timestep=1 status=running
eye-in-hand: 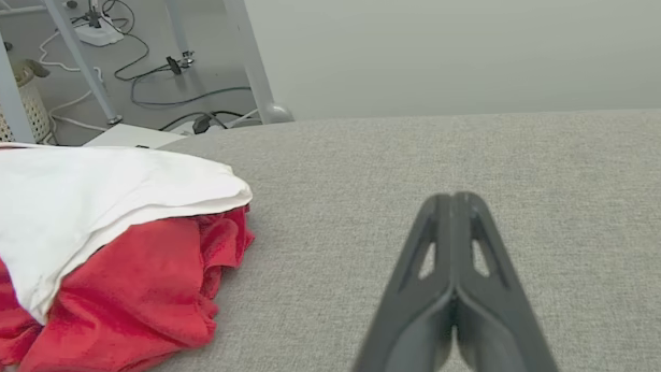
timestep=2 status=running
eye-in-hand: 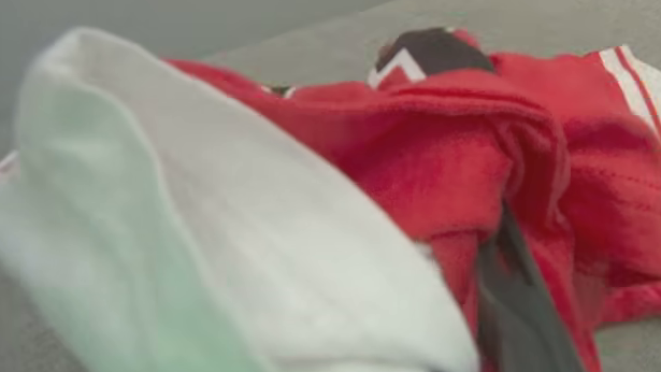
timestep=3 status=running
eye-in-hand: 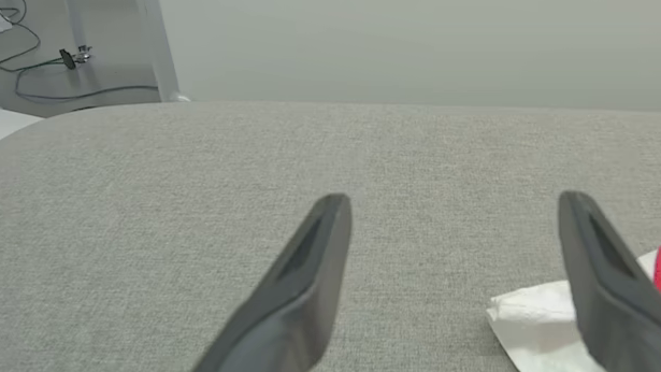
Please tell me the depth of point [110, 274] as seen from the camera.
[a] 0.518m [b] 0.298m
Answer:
b
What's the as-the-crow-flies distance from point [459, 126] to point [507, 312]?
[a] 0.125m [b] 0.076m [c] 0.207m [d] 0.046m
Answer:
c
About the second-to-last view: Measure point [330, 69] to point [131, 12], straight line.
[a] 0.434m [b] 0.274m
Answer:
b
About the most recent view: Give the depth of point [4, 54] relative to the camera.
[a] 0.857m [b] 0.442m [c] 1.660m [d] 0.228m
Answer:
c
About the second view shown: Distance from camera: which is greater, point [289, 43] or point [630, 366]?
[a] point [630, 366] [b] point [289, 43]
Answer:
b
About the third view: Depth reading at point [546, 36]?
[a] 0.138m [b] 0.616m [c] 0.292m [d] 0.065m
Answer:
b
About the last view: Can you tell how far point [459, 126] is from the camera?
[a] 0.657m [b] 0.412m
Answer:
b
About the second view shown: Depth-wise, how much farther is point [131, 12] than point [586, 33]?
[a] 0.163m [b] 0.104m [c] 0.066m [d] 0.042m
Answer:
a
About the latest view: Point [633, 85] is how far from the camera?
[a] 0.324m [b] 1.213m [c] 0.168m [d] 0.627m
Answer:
d
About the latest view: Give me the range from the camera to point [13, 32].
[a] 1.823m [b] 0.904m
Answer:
a
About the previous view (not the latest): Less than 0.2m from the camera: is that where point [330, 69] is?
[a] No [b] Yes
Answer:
a
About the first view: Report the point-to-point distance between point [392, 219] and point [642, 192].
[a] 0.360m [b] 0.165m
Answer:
b
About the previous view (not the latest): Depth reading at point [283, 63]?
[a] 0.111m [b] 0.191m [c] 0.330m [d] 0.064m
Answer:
c
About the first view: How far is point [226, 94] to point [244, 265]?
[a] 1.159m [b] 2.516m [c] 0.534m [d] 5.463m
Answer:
a
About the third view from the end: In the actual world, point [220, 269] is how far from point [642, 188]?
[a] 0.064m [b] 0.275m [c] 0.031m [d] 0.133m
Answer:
b
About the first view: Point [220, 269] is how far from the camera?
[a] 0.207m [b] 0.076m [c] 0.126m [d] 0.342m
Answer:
d
